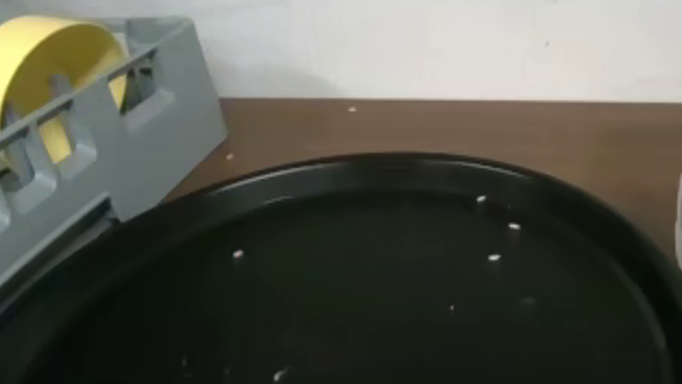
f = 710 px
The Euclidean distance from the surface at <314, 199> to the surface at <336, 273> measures 9 cm.
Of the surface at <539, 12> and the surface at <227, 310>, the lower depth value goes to the surface at <227, 310>.
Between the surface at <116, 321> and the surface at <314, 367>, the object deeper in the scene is the surface at <116, 321>.
